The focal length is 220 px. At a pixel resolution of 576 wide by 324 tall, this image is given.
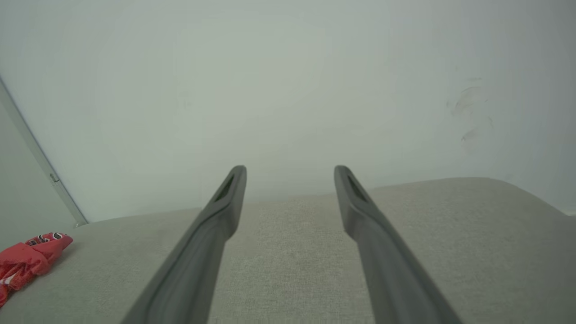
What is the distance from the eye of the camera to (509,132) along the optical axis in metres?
0.545

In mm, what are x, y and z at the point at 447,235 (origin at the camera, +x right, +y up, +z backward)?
(224, -105, -299)

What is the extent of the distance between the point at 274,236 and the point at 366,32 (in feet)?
1.650

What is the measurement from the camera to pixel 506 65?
1.625 ft

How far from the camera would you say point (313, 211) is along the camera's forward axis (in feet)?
1.367

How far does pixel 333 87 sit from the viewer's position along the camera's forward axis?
0.565m

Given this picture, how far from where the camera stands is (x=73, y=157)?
761mm

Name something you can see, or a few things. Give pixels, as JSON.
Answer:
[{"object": "garment", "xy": [27, 261]}]

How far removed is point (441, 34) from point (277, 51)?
0.387 meters

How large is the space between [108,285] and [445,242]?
50.6 cm

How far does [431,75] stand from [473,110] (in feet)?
0.475

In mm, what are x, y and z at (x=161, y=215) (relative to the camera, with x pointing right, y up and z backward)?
(-316, -140, -545)

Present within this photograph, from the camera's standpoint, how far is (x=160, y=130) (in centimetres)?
67.4

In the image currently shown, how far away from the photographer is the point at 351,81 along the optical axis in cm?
55.4

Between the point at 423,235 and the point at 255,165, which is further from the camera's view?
the point at 255,165

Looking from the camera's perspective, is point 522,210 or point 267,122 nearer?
point 522,210

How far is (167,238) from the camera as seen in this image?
0.423 metres

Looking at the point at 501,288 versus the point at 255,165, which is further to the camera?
the point at 255,165
